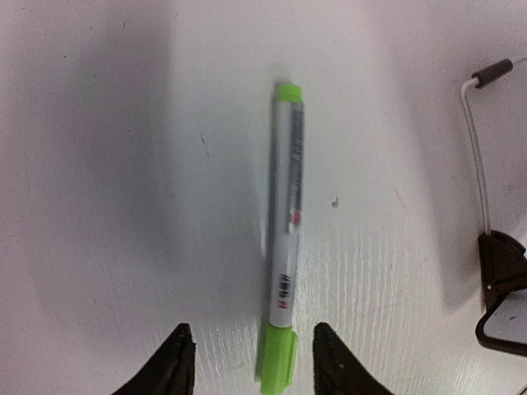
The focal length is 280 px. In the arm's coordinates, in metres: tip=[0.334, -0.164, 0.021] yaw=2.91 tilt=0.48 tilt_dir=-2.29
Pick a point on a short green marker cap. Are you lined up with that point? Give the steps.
Short green marker cap: at (281, 341)
Spot straight below the gripper: (244, 308)
Offset right in the picture ≈ 0.016 m
Offset up in the picture ≈ -0.019 m
Picture right, in the arm's axes = (cos(yaw), sin(yaw)) = (cos(2.91), sin(2.91)) = (-0.973, 0.230)
Picture up, in the arm's axes = (-sin(yaw), cos(yaw)) = (-0.230, -0.973)
Move = offset right · picture right + offset up · picture up = 0.016 · (-0.973, 0.230) + (-0.019) · (-0.230, -0.973) = (-0.011, 0.022) m
New position = tip + move = (0.334, -0.164) + (-0.011, 0.022) = (0.323, -0.142) m
Distance to move = √((-0.011)² + 0.022²) = 0.025 m
Lined up (within 0.02 m)? 0.025 ≥ 0.02, so no
